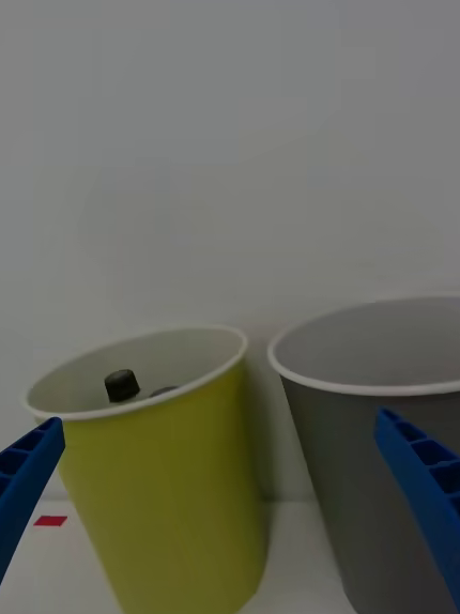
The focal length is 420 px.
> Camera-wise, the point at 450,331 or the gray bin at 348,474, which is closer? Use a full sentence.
Comparing the point at 450,331 with the gray bin at 348,474, the nearer to the camera is the gray bin at 348,474.
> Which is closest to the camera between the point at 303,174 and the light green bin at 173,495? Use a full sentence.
Looking at the point at 303,174 and the light green bin at 173,495, the camera sits closer to the light green bin at 173,495.
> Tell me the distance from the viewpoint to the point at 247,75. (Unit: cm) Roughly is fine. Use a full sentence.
The distance between the lens and the point at 247,75 is 37 cm.
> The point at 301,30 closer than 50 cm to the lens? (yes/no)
Yes
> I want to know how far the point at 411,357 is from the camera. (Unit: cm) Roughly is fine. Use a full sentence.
The distance between the lens and the point at 411,357 is 40 cm.
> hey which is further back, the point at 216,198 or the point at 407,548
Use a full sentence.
As for the point at 216,198 and the point at 407,548, the farther away is the point at 216,198.
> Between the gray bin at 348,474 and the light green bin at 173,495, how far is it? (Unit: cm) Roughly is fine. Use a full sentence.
The estimated distance from the gray bin at 348,474 to the light green bin at 173,495 is 13 cm.
